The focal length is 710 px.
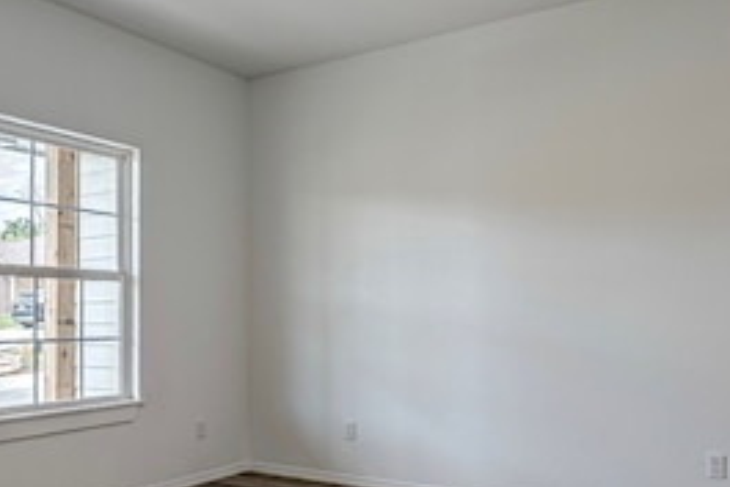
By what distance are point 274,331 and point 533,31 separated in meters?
2.61

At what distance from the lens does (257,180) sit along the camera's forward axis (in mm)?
5201

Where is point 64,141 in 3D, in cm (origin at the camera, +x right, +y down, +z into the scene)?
(-170, -56, 412)

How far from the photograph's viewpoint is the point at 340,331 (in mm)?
4709

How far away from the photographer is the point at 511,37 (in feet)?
13.7

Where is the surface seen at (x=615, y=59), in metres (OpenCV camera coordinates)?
(1.36, -0.98, 3.84)

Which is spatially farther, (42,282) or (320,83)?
(320,83)

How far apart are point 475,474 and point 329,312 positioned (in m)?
1.45

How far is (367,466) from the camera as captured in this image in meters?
4.50

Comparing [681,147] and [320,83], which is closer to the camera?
[681,147]

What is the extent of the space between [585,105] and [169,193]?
261 centimetres

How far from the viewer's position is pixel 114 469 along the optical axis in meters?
4.15

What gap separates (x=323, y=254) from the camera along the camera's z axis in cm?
484

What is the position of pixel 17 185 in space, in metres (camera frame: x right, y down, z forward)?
(-1.87, -0.30, 3.92)

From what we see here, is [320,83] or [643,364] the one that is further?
[320,83]

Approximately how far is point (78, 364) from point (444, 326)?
219 cm

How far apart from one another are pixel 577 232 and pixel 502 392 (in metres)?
1.01

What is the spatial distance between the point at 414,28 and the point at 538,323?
191 centimetres

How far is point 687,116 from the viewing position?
3610 millimetres

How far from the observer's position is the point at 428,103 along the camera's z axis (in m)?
4.47

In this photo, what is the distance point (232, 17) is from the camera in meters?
4.18
